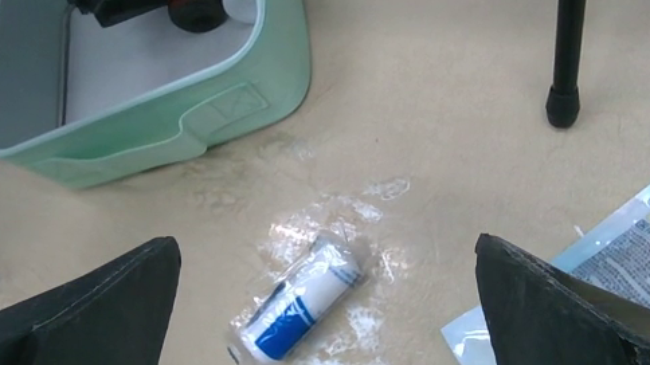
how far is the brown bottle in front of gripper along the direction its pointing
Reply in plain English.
293 mm or so.

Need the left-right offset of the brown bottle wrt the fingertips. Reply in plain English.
My estimate is 103 mm left.

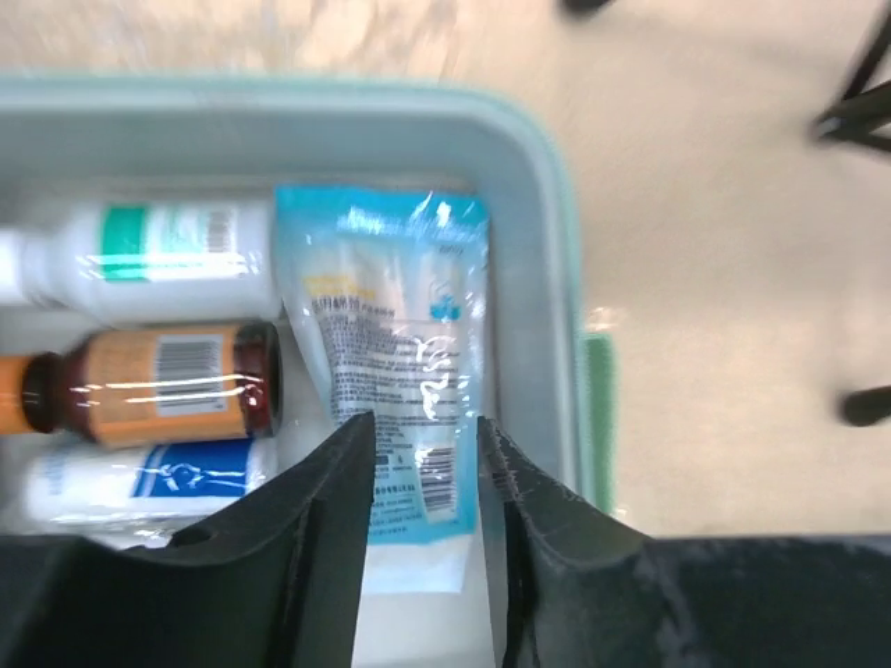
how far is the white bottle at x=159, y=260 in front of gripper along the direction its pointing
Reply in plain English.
62 mm or so.

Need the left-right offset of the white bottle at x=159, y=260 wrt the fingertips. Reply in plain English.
My estimate is 92 mm left.

